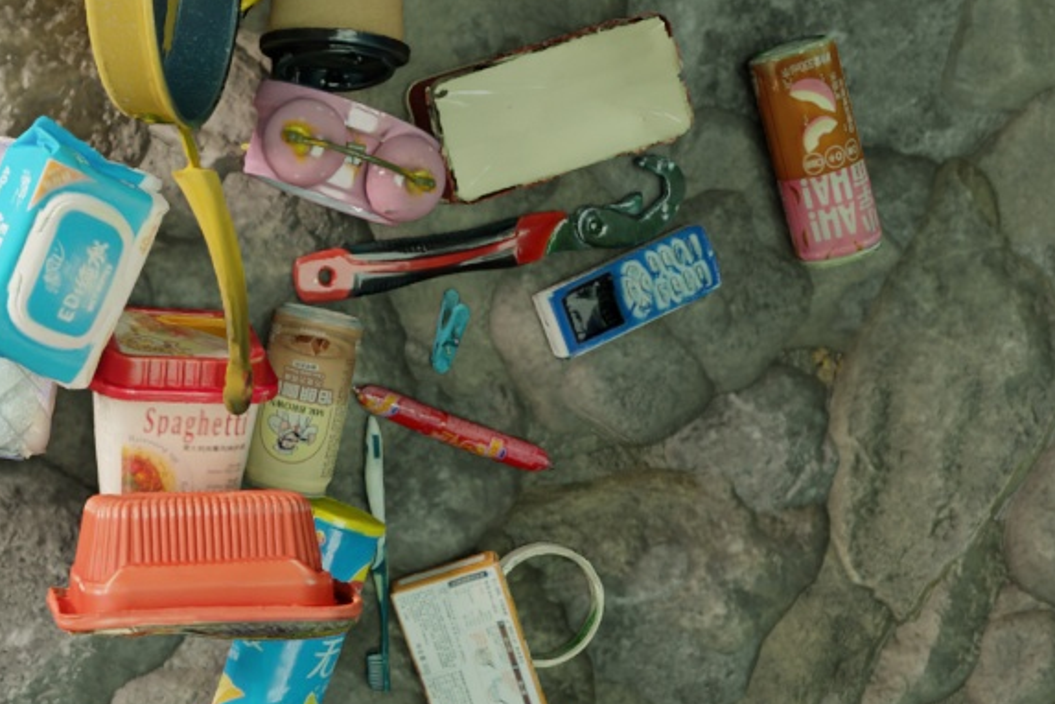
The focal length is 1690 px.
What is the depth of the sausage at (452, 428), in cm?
112.4
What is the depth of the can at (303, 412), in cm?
107.7
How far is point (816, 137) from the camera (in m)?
1.098
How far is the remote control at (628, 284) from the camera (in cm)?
113.2
